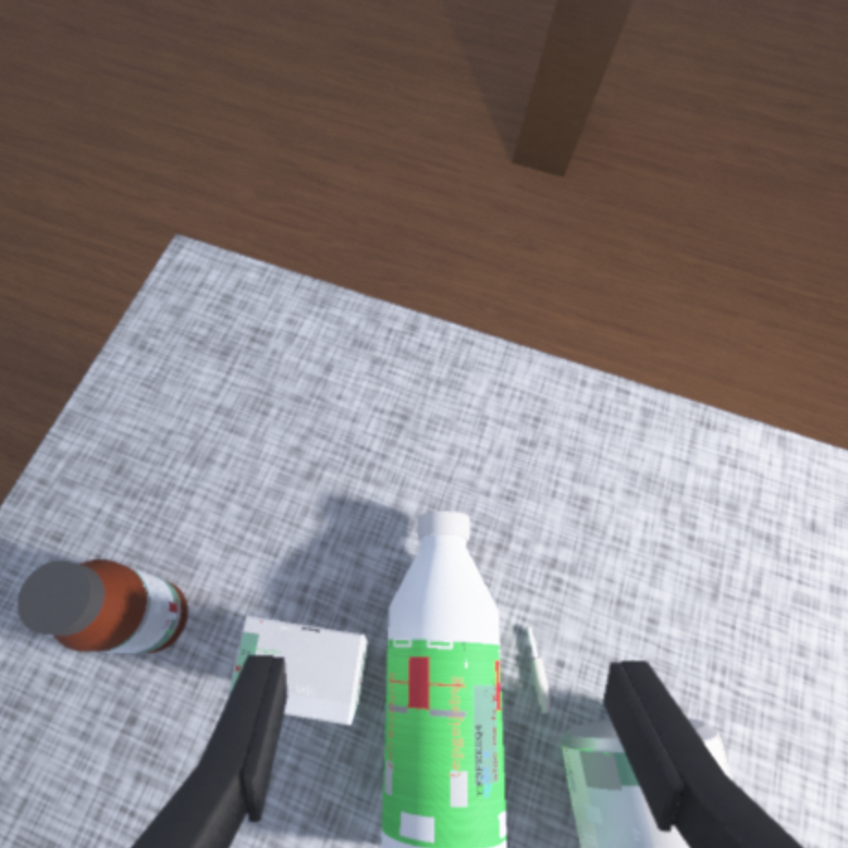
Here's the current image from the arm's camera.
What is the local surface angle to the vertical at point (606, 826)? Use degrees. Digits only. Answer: 32
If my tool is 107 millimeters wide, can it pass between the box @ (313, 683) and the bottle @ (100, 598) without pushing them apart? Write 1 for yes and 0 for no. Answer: 0
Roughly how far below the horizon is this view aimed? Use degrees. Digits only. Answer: 66
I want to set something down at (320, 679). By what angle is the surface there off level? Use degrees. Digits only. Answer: 0
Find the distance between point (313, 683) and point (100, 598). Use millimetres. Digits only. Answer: 101
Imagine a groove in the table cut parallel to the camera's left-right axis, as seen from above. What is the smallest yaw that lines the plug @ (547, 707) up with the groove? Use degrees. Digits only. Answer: 80
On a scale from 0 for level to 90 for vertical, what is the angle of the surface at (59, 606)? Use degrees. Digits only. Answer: 0
